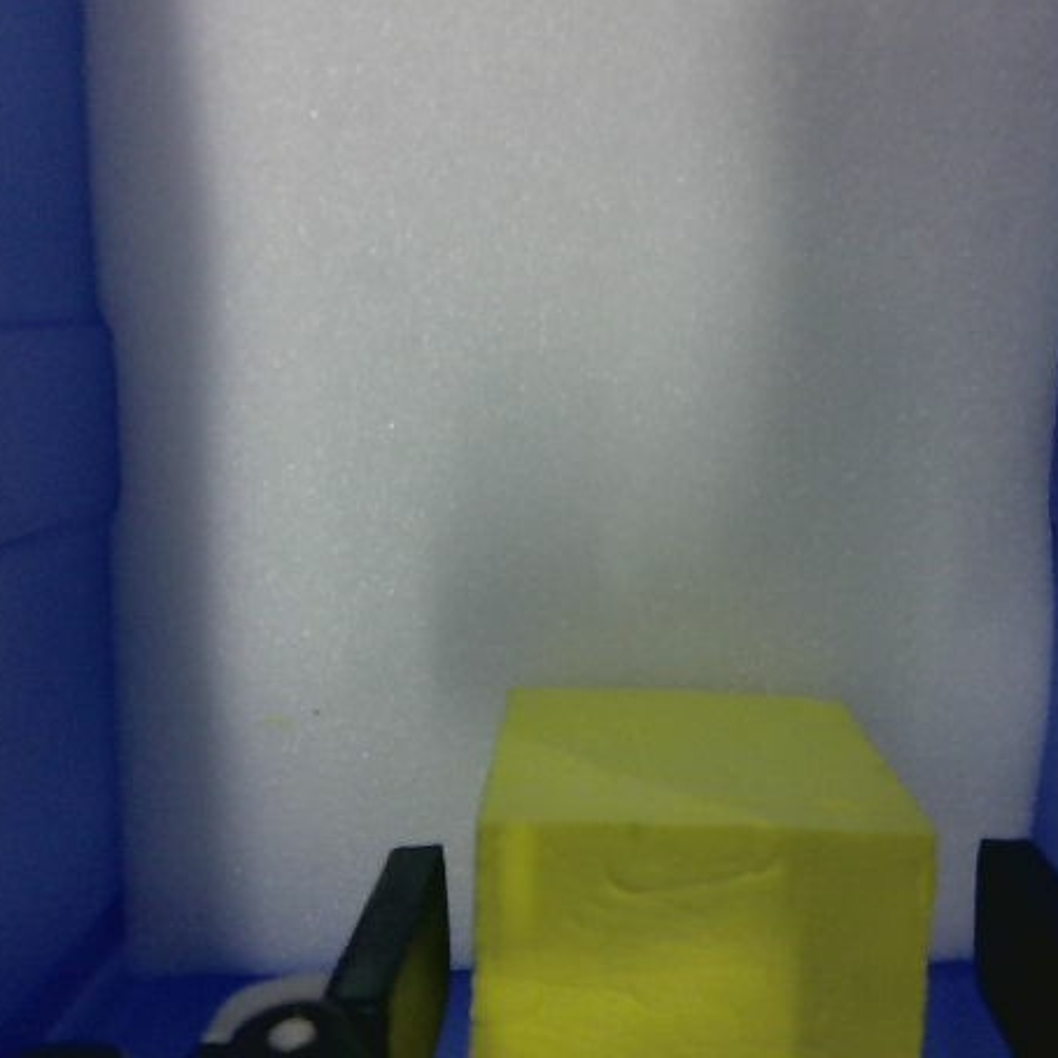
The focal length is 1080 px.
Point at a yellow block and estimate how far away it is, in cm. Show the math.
Position in the image: (700, 870)
Edge pixels: (476, 873), (935, 873)
Apparent span = 935 - 476 = 459 px
Real span ≈ 6.0 cm
Depth = focal length * real span / apparent span = 1080 * 6.0 / 459 = 14.1 cm
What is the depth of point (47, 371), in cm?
16.8
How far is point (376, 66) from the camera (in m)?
0.182
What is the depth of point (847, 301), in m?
0.189
